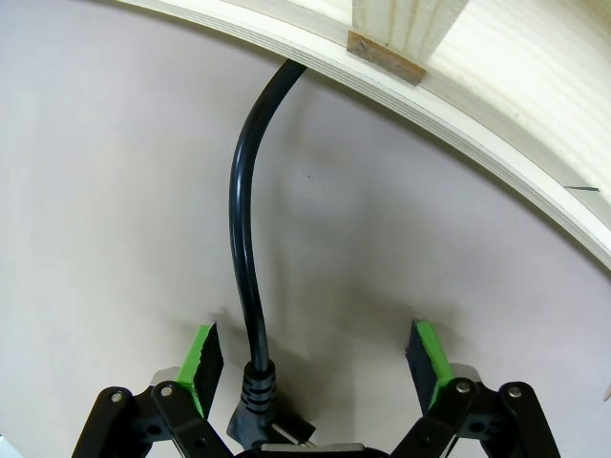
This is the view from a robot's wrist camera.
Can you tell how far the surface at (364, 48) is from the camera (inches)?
2.9 in
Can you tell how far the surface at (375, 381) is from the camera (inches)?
6.0 in
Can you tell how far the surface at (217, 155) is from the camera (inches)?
5.7 in
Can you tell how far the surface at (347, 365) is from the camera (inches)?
6.0 in
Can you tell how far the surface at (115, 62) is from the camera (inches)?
5.6 in
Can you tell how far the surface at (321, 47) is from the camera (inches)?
3.2 in
